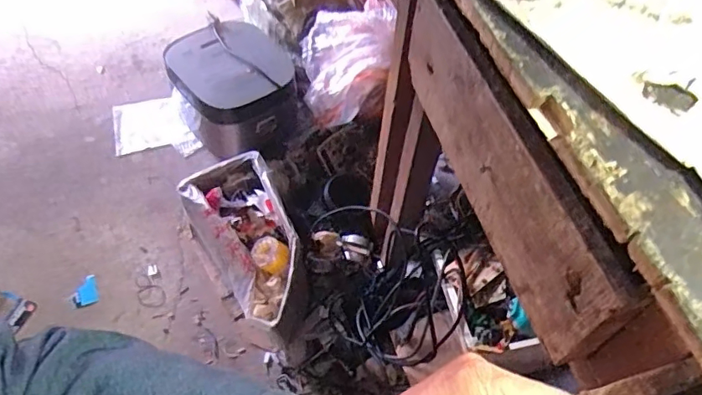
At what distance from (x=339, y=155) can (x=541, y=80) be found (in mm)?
906

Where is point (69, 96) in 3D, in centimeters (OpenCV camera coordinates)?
(-75.2, -27.0, 139.5)

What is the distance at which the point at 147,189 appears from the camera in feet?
4.12

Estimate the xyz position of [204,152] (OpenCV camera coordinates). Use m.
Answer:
(-0.373, -0.114, 1.330)

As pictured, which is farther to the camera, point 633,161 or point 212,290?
point 212,290

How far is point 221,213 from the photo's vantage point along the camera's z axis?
41.98 inches

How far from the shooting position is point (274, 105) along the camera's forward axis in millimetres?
1264

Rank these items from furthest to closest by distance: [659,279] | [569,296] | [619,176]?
1. [569,296]
2. [619,176]
3. [659,279]

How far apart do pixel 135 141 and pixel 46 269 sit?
1.229 feet

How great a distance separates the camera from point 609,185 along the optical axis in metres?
0.32

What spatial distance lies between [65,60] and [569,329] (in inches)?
59.17

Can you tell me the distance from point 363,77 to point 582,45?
2.713ft

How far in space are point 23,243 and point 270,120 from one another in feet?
2.01

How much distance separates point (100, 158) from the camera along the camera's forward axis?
1.29 meters

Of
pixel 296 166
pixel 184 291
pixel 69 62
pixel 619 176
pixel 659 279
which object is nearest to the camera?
pixel 659 279

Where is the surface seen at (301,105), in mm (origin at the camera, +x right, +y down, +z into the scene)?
(-127, -236, 1330)

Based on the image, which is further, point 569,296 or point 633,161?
point 569,296

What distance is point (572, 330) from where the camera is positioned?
415 mm

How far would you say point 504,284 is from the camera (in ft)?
2.68

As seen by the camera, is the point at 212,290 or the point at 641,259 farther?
the point at 212,290

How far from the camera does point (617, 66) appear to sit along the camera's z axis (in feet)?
1.25

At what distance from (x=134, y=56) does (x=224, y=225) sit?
745 millimetres

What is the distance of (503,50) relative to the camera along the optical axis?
398mm
